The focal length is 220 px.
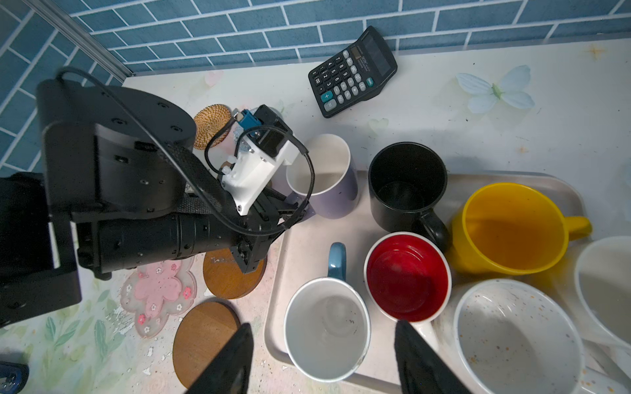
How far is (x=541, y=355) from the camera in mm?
205

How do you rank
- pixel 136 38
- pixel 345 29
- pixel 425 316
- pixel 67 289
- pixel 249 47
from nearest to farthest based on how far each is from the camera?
pixel 67 289 → pixel 425 316 → pixel 345 29 → pixel 249 47 → pixel 136 38

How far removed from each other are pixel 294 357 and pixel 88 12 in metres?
0.831

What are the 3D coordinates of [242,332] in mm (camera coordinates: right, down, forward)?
(-30, 45, 85)

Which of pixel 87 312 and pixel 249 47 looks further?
pixel 249 47

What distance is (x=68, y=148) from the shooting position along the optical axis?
112 mm

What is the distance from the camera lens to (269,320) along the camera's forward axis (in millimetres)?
325

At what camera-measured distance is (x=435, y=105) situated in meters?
0.378

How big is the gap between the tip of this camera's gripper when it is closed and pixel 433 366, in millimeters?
44

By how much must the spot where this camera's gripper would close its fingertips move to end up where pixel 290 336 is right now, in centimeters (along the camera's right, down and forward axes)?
(-2.9, 6.9, 12.2)

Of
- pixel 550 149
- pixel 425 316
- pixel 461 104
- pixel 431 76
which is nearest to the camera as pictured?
pixel 425 316

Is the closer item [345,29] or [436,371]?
[436,371]

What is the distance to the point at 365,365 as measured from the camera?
0.915ft

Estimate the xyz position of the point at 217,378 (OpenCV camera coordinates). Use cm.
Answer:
(-3.0, 4.7, 6.5)

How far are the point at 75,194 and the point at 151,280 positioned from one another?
348mm

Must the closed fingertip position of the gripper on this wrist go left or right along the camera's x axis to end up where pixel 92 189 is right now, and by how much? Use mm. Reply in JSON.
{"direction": "left", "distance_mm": 130}

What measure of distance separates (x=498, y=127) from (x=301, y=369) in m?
0.410

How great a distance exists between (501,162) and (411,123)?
0.141 metres

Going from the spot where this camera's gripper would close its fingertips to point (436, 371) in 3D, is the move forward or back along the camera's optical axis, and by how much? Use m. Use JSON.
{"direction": "back", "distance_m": 0.028}

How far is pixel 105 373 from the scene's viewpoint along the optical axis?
0.361 meters

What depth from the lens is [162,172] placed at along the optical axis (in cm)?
13.9

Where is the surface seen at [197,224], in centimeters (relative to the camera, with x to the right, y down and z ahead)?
(-10.1, 1.4, 18.0)

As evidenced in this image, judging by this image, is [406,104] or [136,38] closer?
[406,104]

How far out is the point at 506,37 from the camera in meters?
0.401

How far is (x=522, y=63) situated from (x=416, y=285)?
0.387 meters

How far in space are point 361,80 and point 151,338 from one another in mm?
545

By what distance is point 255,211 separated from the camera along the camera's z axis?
21.8cm
